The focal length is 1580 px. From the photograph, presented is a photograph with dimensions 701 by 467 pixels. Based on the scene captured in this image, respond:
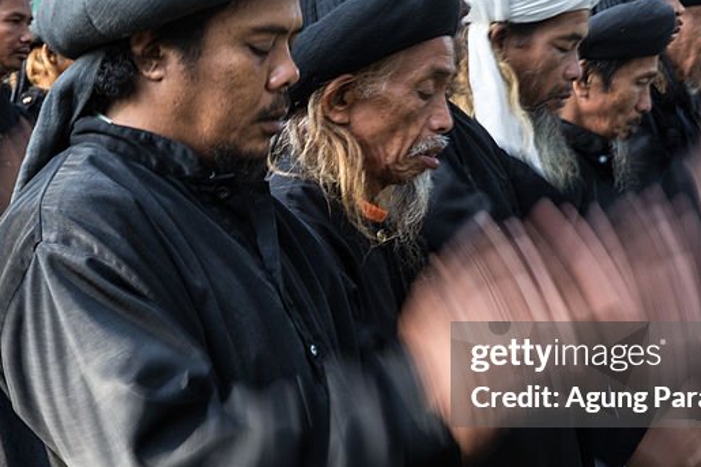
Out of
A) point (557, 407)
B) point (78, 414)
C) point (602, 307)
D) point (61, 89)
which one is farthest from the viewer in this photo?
point (557, 407)

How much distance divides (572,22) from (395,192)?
129 centimetres

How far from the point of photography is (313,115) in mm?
2884

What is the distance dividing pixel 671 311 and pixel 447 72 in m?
0.64

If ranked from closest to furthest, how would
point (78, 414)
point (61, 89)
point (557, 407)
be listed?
point (78, 414), point (61, 89), point (557, 407)

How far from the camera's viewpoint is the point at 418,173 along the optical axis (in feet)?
9.58

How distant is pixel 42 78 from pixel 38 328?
4.90 meters

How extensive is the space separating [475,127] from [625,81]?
0.93 metres

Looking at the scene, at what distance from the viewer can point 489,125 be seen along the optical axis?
391 cm

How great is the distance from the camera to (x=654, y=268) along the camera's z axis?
3.05 meters

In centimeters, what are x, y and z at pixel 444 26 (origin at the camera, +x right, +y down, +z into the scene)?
(17, -38, 289)

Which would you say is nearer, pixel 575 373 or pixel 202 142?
pixel 202 142

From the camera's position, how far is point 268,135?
2.21 m

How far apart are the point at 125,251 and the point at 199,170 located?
24 cm

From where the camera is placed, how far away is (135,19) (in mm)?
2095

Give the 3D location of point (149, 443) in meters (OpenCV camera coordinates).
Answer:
(-0.24, 0.24, 1.84)

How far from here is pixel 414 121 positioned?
287cm

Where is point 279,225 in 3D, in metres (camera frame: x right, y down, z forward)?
(-0.11, -0.01, 2.38)

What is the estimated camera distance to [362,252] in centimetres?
279

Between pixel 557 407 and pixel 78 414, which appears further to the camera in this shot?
pixel 557 407

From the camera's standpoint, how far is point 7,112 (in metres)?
6.09

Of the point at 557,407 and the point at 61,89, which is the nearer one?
the point at 61,89

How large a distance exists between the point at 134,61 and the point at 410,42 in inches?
31.4
